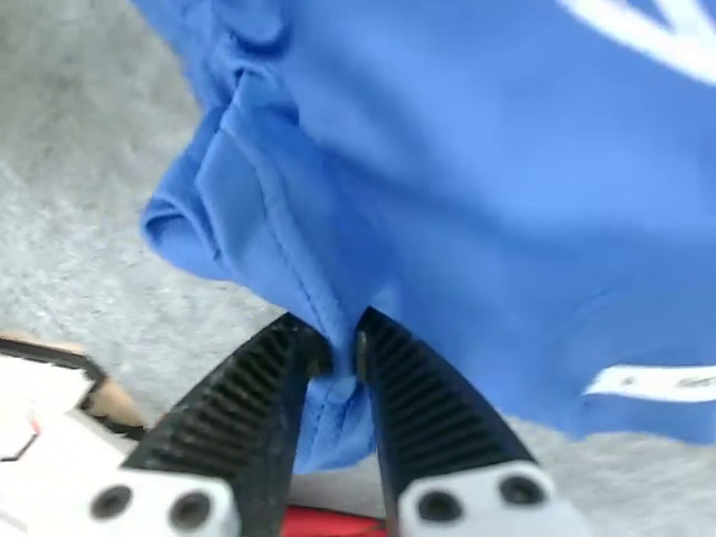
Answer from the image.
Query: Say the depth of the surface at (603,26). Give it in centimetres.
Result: around 12.3cm
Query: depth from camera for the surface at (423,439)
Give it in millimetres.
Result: around 89mm
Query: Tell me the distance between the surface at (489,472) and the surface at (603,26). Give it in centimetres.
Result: around 10.7cm
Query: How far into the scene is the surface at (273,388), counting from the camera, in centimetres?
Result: around 10.2cm
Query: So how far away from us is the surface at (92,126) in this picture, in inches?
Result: around 6.8in
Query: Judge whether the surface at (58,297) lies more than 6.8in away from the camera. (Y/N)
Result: Y
